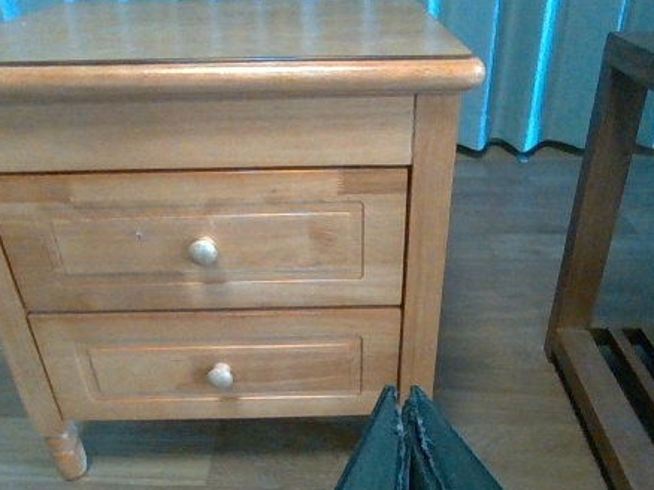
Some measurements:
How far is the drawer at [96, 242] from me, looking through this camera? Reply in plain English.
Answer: Seen from the camera, the drawer at [96, 242] lies at a depth of 545 mm.
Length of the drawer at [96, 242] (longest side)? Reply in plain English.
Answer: From one end to the other, the drawer at [96, 242] is roughly 368 mm.
